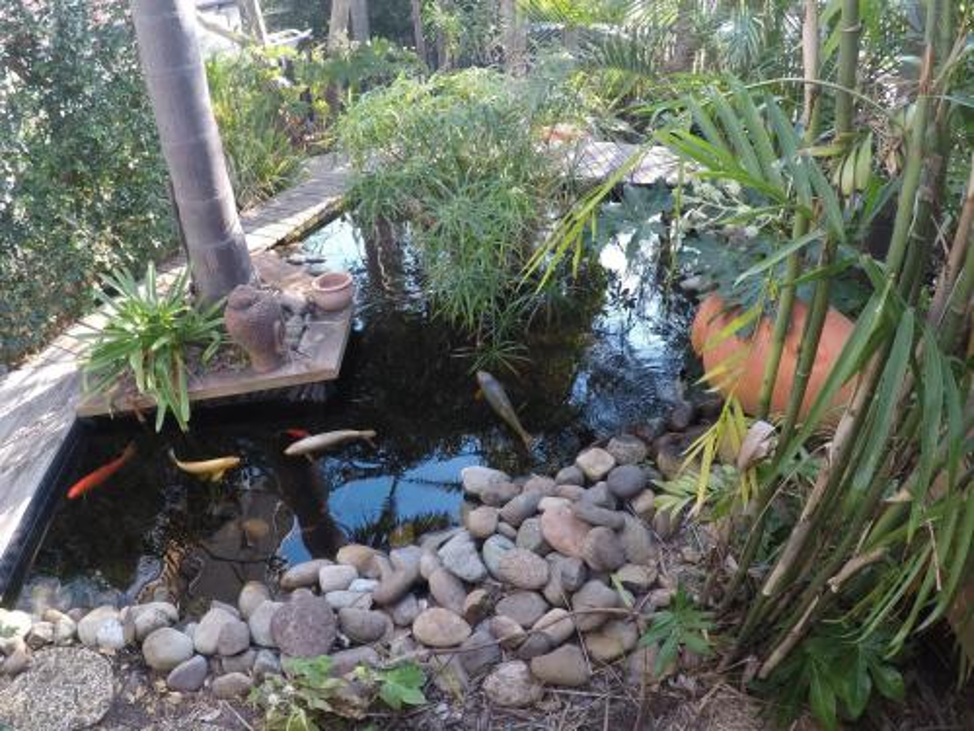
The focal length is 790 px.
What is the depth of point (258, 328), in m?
3.355
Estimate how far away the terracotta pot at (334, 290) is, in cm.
393.8
